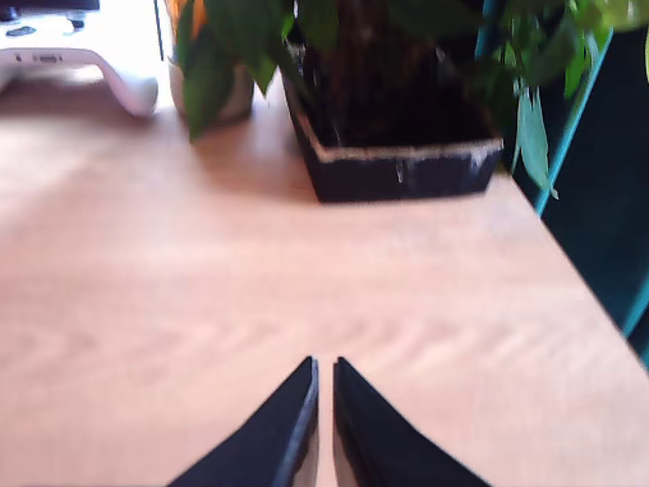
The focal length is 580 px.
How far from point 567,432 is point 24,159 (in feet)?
1.206

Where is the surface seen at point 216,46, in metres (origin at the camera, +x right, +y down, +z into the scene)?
(-0.072, -0.132, 0.391)

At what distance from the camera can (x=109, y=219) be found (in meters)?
0.351

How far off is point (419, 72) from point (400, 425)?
35.7 centimetres

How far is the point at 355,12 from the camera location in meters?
0.373

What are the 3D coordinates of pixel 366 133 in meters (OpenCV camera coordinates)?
(0.030, -0.079, 0.419)

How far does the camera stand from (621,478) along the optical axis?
24.2 cm

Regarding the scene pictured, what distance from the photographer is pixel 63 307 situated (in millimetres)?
294

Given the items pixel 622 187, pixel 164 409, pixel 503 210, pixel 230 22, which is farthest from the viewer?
pixel 622 187

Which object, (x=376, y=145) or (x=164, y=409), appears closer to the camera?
(x=164, y=409)

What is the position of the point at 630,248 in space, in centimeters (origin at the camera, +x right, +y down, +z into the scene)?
(30.2, 0.5, 58.3)

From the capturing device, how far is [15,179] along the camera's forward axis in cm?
37.7

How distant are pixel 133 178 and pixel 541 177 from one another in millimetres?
288

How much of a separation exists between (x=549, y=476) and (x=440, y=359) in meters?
0.069

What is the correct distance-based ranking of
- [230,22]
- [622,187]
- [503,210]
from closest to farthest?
1. [230,22]
2. [503,210]
3. [622,187]

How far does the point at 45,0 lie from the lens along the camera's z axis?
12.13 inches

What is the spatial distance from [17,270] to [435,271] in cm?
23.0

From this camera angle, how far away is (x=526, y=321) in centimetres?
30.8

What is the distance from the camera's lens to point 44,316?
0.288 meters

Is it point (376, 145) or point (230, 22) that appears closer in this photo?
point (230, 22)

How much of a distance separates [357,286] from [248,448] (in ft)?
0.763

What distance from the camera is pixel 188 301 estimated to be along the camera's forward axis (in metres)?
0.304

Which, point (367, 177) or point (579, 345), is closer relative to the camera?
point (579, 345)
